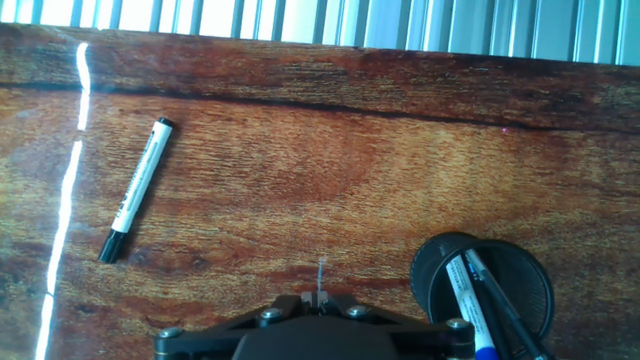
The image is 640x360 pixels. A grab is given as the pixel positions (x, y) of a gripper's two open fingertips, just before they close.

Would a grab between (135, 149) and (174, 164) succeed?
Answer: Yes

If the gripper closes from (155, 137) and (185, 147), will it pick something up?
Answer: No

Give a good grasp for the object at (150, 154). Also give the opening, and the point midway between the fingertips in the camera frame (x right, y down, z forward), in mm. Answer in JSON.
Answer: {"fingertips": [[122, 183], [156, 197]], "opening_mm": 36, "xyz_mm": [-174, 14, 432]}

